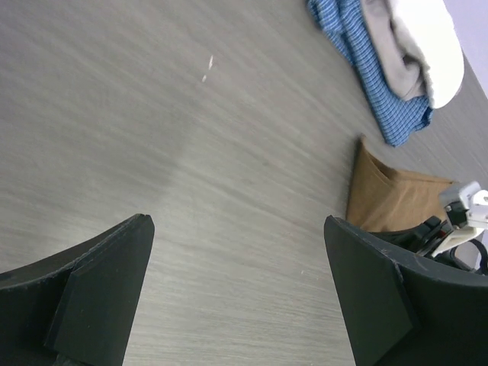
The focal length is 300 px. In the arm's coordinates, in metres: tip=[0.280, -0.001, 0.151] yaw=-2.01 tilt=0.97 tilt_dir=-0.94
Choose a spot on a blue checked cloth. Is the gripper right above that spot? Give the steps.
Blue checked cloth: at (400, 117)
Going straight down, the gripper lands at: (147, 196)
Offset right in the picture ≈ 0.373 m
Offset up in the picture ≈ 0.098 m
Picture right, in the arm's axes = (cos(yaw), sin(yaw)) = (cos(-2.01), sin(-2.01)) = (-0.425, -0.905)
Picture up, in the arm's axes = (-sin(yaw), cos(yaw)) = (0.905, -0.425)
Move = offset right × picture right + offset up × picture up = 0.373 × (-0.425, -0.905) + 0.098 × (0.905, -0.425) = (-0.070, -0.379) m
Goal = tip + move = (0.280, -0.001) + (-0.070, -0.379) = (0.210, -0.380) m
Length of the move = √((-0.070)² + (-0.379)²) = 0.385 m
Lined up (within 0.02 m)? 0.385 ≥ 0.02, so no
